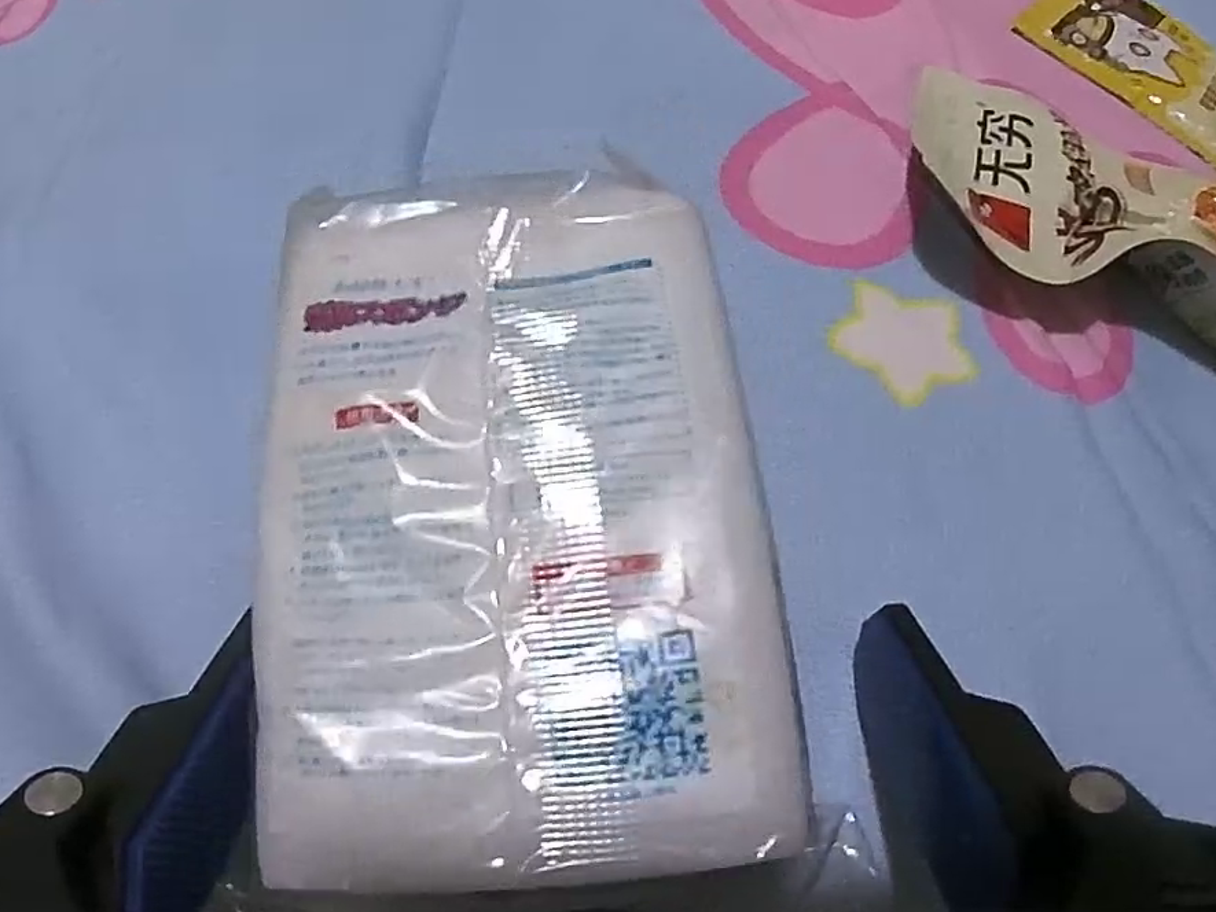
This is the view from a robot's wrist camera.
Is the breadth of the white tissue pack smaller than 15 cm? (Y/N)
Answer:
Y.
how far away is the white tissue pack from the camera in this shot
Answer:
9.5 cm.
